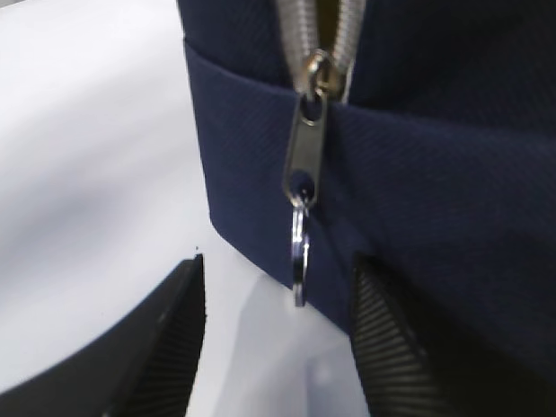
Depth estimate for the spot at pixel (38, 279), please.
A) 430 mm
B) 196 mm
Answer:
B
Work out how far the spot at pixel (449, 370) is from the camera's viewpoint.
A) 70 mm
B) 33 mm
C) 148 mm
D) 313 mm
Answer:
A
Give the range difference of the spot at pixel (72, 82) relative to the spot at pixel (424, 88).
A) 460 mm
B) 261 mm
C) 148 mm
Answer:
B
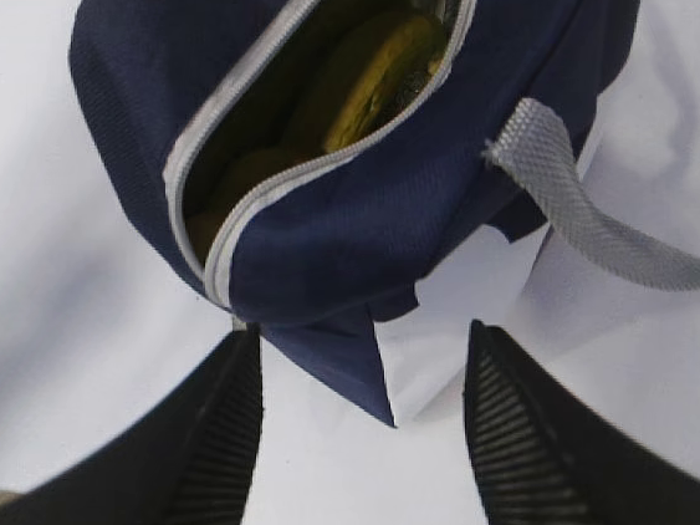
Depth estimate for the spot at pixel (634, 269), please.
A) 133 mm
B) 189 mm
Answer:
B
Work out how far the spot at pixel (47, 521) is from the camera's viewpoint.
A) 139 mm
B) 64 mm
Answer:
B
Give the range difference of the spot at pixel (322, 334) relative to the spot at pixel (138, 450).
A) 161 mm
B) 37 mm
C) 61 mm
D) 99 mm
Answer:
A
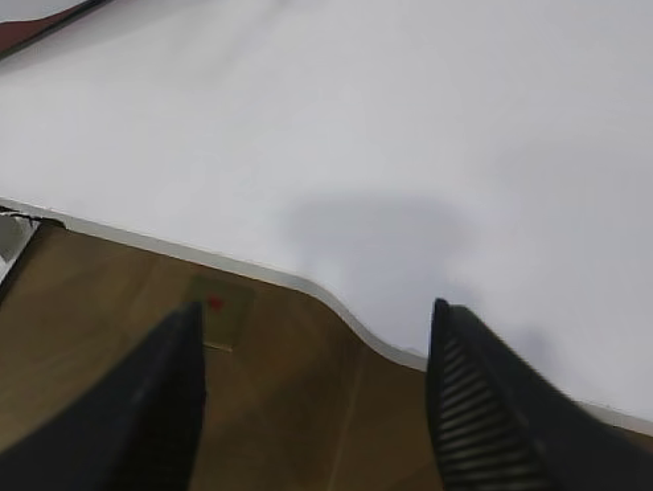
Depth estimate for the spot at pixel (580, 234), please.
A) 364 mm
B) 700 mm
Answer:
A
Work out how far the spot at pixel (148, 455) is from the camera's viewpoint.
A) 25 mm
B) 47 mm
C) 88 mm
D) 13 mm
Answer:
C
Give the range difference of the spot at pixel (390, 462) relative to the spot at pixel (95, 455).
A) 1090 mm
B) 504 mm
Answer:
A
